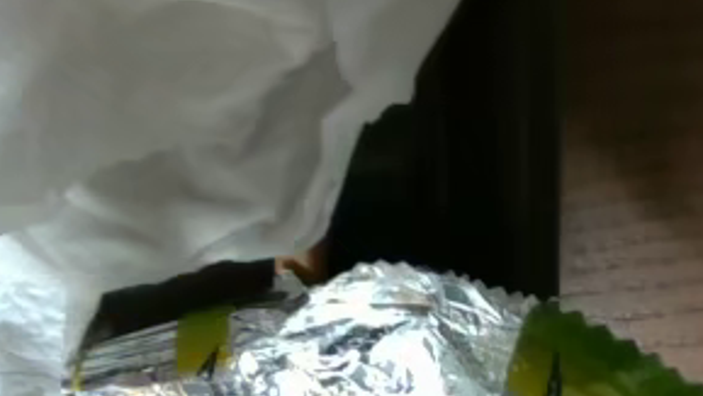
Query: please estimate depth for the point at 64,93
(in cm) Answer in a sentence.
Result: The range from the camera to the point at 64,93 is 10 centimetres.
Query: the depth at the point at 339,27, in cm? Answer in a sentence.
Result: The range from the camera to the point at 339,27 is 9 centimetres.
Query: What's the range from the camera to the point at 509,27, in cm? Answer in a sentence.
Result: The point at 509,27 sits 11 centimetres from the camera.
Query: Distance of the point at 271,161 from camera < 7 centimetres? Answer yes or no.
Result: no
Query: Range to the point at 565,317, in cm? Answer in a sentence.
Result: The estimated depth of the point at 565,317 from the camera is 8 centimetres.
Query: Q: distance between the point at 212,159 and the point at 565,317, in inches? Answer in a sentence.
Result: The Euclidean distance from the point at 212,159 to the point at 565,317 measures 2 inches.
